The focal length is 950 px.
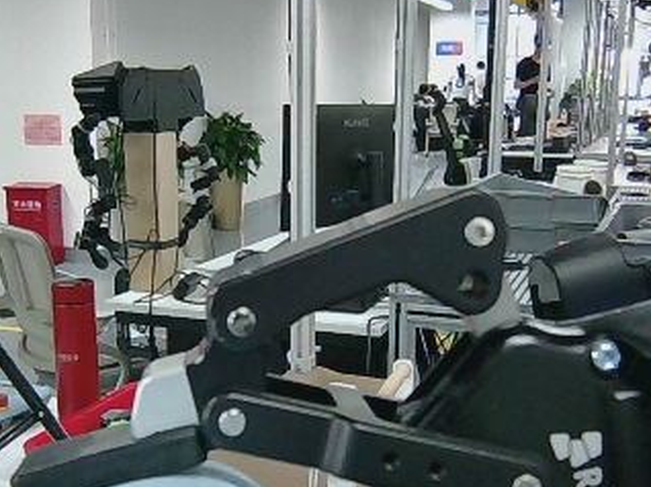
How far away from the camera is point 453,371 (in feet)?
0.634

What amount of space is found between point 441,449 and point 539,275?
11.9 cm

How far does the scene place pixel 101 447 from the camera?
0.178m

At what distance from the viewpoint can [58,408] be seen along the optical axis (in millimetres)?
1431

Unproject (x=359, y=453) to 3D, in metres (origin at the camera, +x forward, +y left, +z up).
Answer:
(0.176, -0.006, -0.039)

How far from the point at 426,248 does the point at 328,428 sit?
0.039 meters

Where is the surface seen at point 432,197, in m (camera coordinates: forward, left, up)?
(0.186, -0.021, 0.009)

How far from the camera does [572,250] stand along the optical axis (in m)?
0.279

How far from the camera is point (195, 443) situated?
17.7cm

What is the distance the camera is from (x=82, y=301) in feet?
4.581

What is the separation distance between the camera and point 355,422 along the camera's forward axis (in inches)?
6.97

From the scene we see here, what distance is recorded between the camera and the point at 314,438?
0.177m

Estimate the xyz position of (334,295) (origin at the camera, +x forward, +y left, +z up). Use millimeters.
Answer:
(180, -2, -10)

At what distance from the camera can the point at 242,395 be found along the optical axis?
17.7 cm
